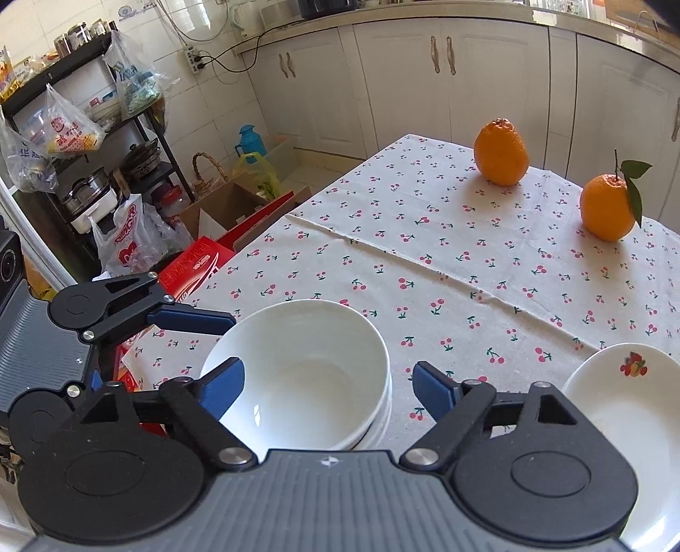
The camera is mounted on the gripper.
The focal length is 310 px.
Checking the point at (286, 435) against the point at (103, 160), the farther from the camera turns out to be the point at (103, 160).
distance from the point at (93, 301) to the point at (286, 435) is roughly 0.145 m
Relative to the camera, the point at (93, 301) sits at a depth of 0.160 m.
Measured from the camera, the point at (360, 471) is 0.052 m away.
The distance from the camera to the point at (131, 269) is 1.040 m.
The distance of the point at (260, 282) from the point at (360, 471) is about 0.318 m.
The distance between the lens and the point at (260, 282) is 0.355 m.
